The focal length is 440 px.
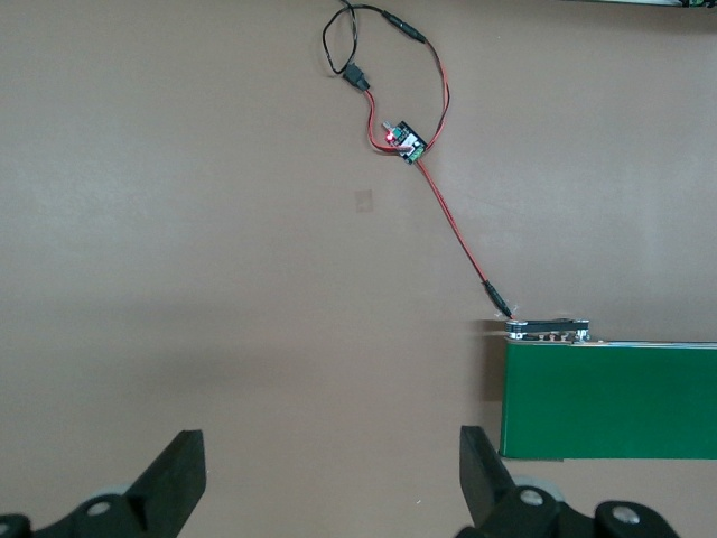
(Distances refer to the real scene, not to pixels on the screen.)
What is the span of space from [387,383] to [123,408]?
14.47 inches

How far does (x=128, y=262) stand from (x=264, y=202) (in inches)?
7.97

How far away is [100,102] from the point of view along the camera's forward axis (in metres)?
0.57

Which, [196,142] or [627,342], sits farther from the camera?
[627,342]

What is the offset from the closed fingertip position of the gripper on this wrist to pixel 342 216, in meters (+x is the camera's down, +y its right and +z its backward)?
(-0.140, -0.017, -0.427)

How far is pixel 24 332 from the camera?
22.99 inches

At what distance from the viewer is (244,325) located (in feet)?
1.96

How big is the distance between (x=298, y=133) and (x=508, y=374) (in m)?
0.42

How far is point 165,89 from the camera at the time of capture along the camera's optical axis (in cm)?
56.9

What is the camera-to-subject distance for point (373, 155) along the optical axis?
0.59m

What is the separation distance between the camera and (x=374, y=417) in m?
0.61

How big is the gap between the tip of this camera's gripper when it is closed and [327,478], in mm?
509

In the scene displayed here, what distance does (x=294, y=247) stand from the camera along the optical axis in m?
0.59

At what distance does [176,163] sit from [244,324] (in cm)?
23.5

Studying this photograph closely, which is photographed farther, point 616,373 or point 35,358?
point 35,358

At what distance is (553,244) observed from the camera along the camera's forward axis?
605mm

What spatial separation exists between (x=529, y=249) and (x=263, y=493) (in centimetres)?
51.0

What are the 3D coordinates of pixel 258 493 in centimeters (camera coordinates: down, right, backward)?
(31.3, -14.8, -61.5)

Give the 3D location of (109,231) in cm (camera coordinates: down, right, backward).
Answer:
(-5.7, -34.0, -58.0)

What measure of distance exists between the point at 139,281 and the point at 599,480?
0.72 meters

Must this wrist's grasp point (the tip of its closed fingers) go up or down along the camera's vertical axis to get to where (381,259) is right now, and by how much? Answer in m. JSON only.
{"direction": "up", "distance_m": 0.082}

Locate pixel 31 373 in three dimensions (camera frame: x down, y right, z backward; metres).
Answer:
(0.137, -0.452, -0.589)

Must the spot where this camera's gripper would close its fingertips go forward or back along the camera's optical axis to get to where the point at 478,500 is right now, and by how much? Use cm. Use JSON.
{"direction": "back", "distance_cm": 3.8}

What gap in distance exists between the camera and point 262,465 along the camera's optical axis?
61.2 centimetres
